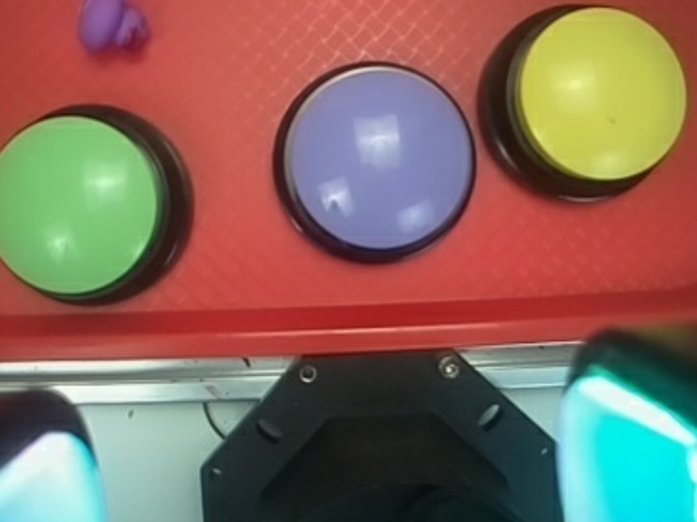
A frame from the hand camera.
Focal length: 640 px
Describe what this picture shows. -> A gripper camera looks down at three round dome-shaped buttons, coloured green, bluish-purple and yellow, with a small purple object near the top left.
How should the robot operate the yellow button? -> Press straight down on its dome
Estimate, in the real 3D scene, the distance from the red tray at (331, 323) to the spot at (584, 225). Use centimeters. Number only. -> 12.1
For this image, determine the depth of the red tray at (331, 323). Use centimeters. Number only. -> 27.3
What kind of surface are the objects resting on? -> A red, textured tray-like surface
